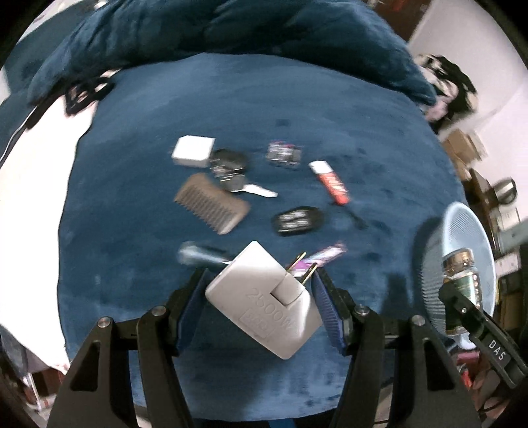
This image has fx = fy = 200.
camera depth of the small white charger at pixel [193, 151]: 0.261 m
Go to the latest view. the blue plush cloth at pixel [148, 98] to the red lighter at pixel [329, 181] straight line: 0.411 m
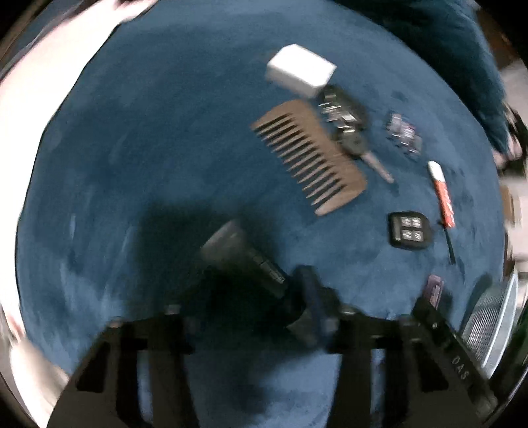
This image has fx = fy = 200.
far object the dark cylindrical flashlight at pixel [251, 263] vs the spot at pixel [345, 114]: The spot at pixel [345, 114]
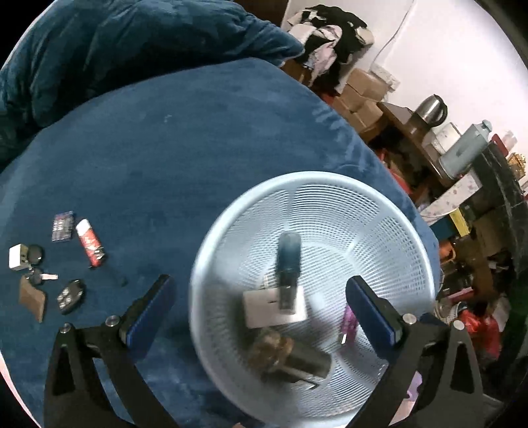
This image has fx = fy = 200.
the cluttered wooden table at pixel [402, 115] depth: 0.789 m
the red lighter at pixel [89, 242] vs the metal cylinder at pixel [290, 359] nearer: The metal cylinder
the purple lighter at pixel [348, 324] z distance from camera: 0.203 m
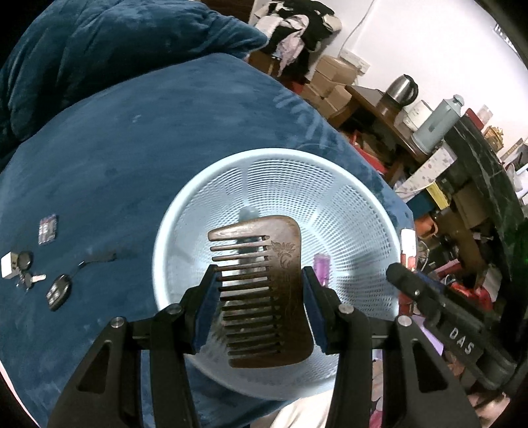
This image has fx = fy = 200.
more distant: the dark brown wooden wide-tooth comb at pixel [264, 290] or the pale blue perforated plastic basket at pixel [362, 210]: The pale blue perforated plastic basket
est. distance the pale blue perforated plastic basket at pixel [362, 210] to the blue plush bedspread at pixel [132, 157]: 0.363 m
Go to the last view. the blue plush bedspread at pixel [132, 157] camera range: 0.281 m
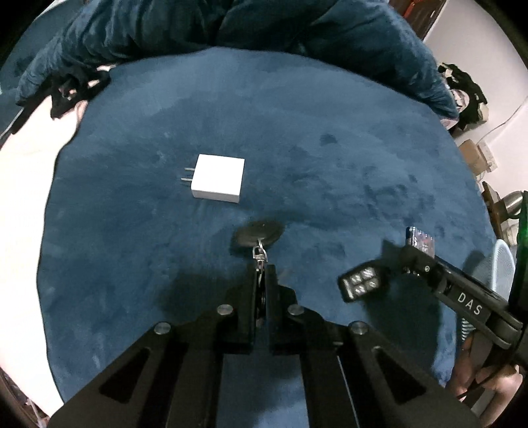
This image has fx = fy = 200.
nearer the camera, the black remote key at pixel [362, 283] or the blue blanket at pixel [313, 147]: The black remote key
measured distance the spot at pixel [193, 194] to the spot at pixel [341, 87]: 0.404 m
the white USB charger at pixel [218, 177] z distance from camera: 0.177 m
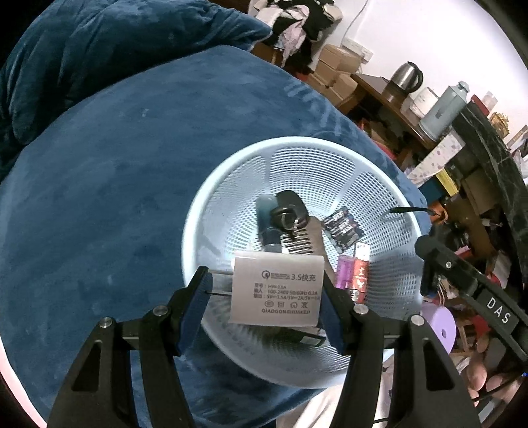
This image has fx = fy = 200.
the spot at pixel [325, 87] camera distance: 1.193 m
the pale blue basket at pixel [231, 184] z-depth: 0.204 m
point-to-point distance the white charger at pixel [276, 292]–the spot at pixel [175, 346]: 0.052 m
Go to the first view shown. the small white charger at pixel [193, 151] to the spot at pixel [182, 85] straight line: 0.252 m
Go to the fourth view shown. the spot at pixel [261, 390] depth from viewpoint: 0.120 m
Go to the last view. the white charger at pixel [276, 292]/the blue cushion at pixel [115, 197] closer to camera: The white charger
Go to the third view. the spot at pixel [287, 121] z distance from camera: 0.377 m
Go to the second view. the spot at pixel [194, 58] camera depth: 0.142 m
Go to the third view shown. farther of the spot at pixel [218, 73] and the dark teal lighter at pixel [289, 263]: The spot at pixel [218, 73]
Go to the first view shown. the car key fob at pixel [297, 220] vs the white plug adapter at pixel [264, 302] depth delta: 0.151 m
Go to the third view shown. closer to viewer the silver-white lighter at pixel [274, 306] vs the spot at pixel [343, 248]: The silver-white lighter at pixel [274, 306]
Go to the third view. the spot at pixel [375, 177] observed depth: 0.342 m
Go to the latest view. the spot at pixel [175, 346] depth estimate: 0.059 m
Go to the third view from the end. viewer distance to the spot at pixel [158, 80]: 0.408 m
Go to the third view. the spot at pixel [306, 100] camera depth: 0.439 m
